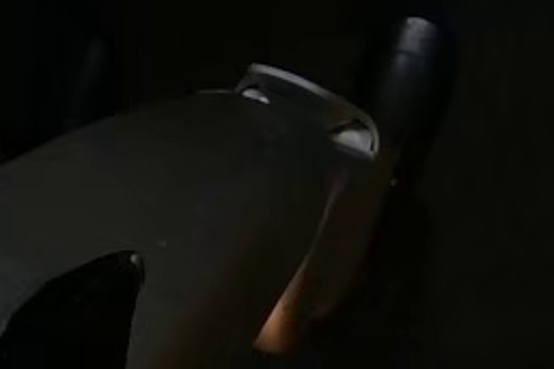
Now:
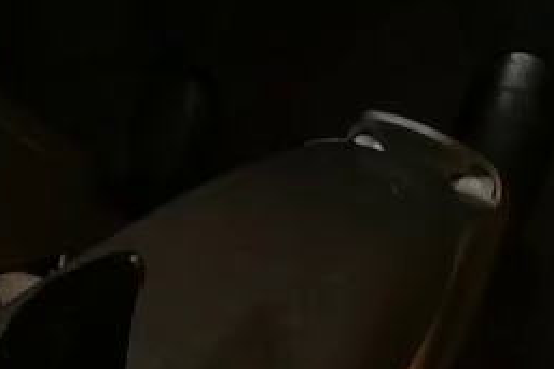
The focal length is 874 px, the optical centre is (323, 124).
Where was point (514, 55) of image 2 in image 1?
[409, 19]
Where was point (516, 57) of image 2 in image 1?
[411, 21]
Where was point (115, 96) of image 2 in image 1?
[14, 52]
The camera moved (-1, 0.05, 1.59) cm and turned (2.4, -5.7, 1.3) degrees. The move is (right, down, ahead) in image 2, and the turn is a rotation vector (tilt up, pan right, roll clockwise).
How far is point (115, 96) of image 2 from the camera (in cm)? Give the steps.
Same point in image 1: (14, 52)
Lens distortion: small
Without the rotation = (14, 52) rotated by (-2.4, 5.7, -1.3) degrees = (108, 96)
Disparity in x = 108 - 115 = -7 px, too small to triangulate
Depth by eye: about 70.2 cm
